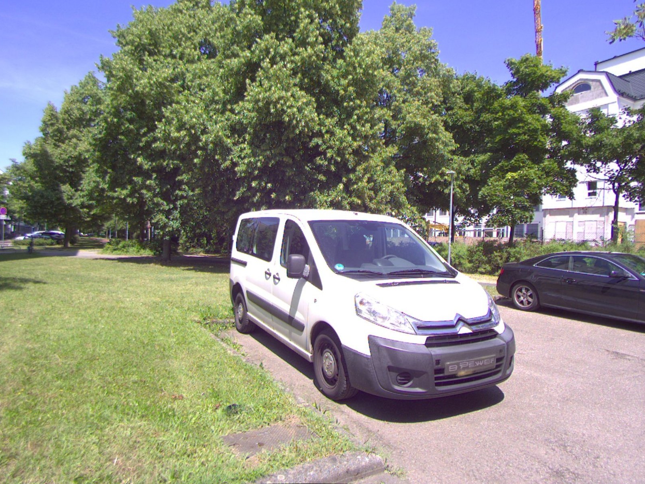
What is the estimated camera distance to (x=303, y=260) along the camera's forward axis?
425 centimetres

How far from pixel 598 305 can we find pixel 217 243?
29844mm

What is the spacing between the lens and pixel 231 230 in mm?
7028

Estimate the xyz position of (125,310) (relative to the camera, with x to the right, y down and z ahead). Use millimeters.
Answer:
(-3144, 1050, 6193)

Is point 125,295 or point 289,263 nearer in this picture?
point 289,263

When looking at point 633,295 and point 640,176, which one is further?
point 640,176

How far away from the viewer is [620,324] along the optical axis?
7.61m

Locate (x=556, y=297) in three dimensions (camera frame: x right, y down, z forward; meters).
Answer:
(4.91, 1.13, 8.53)

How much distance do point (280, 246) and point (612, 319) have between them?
7006mm

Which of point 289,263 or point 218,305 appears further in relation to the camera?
point 218,305

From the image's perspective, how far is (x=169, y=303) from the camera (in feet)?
24.3

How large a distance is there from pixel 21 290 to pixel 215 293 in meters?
3.75

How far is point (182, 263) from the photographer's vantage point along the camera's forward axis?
59.7 feet

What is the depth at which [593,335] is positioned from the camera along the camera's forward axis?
6.68m

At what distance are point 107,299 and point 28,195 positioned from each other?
99.0ft

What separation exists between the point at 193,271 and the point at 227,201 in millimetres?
2778

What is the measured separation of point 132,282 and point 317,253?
755cm

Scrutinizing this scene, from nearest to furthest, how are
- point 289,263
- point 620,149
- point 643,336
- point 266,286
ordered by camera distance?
point 289,263
point 266,286
point 643,336
point 620,149

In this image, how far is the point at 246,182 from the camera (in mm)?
13330

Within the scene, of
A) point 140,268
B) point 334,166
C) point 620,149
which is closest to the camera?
point 334,166

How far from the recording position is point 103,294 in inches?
286

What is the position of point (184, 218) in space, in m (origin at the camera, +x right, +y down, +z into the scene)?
(-6.25, -1.04, 17.65)

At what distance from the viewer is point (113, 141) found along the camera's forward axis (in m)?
17.1
